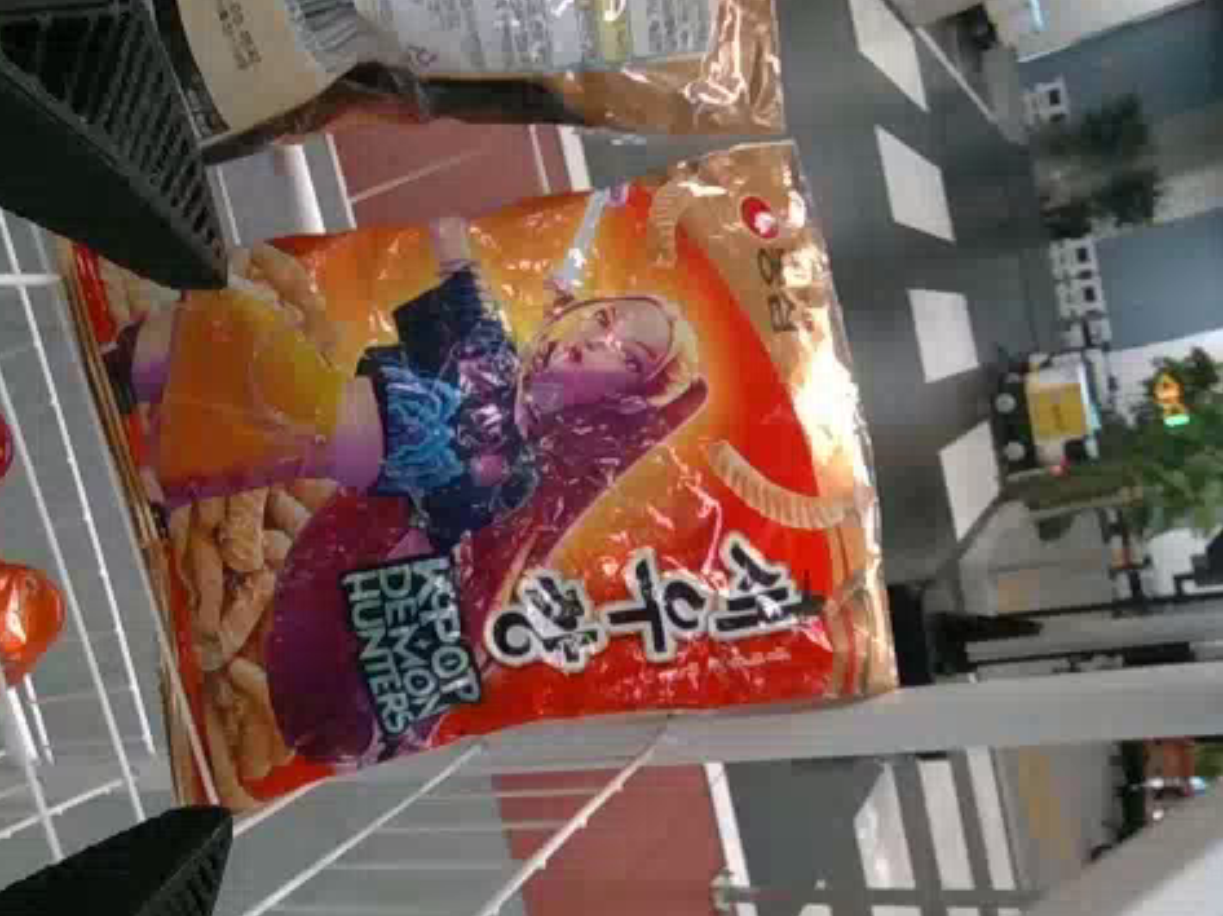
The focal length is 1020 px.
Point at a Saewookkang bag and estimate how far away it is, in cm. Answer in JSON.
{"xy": [518, 464], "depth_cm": 27.8}
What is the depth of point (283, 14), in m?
0.255
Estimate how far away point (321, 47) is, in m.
0.258
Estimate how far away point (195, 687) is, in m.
0.290
